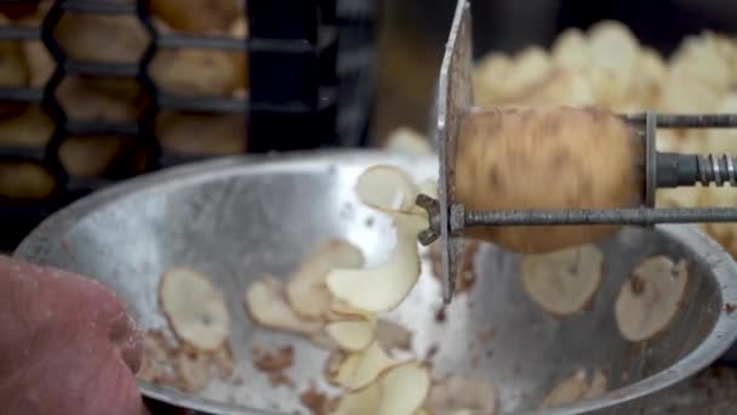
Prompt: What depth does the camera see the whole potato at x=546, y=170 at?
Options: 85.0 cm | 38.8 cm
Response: 85.0 cm

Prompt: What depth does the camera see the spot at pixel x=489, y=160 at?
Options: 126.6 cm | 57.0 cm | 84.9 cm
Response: 84.9 cm

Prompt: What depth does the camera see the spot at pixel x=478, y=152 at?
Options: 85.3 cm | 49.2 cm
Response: 85.3 cm

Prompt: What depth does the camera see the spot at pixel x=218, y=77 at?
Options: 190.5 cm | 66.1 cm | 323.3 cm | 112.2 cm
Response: 112.2 cm

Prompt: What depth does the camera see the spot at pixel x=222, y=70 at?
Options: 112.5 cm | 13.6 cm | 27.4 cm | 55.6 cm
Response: 112.5 cm

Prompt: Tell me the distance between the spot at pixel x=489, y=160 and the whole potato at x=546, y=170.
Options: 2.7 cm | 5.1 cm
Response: 2.7 cm

